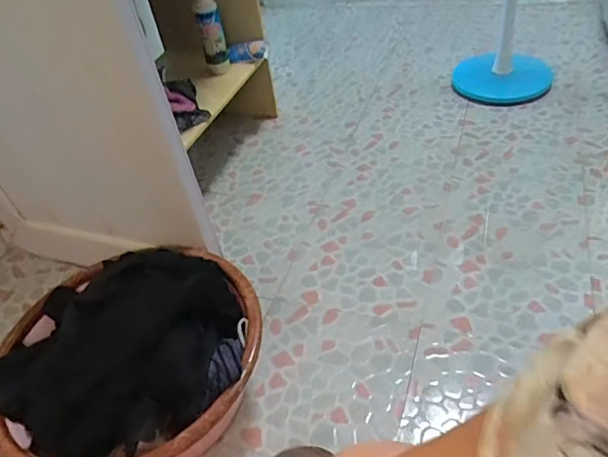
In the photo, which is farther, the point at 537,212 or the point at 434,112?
the point at 434,112

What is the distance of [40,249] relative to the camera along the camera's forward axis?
1147mm

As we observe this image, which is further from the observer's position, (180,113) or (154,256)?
(180,113)

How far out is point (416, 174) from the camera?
1243 mm

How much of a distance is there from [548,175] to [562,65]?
639mm

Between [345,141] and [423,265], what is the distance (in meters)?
0.498

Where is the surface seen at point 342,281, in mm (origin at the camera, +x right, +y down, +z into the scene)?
(79, 108, 1020)

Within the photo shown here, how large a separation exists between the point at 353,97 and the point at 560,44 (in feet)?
2.584

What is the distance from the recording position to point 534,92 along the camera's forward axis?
1504 mm

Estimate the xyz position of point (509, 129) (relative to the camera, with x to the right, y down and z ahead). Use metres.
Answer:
(0.557, -0.268, 1.338)

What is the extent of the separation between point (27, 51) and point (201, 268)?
0.427m

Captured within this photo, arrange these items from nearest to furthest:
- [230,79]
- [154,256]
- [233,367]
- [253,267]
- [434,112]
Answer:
[233,367], [154,256], [253,267], [230,79], [434,112]

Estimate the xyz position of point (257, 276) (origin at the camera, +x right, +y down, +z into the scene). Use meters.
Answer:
(-0.095, 0.100, 1.042)

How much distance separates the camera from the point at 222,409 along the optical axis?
0.670 m

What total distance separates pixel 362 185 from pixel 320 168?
127 mm

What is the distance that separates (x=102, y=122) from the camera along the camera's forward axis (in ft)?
2.736

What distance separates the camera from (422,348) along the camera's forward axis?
2.897 ft

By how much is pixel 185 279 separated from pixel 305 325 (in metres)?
0.260

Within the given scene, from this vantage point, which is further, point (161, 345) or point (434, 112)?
point (434, 112)

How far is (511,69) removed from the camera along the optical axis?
5.094 feet

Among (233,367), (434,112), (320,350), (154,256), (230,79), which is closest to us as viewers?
(233,367)

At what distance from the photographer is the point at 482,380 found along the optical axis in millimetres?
823

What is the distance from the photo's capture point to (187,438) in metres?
0.647
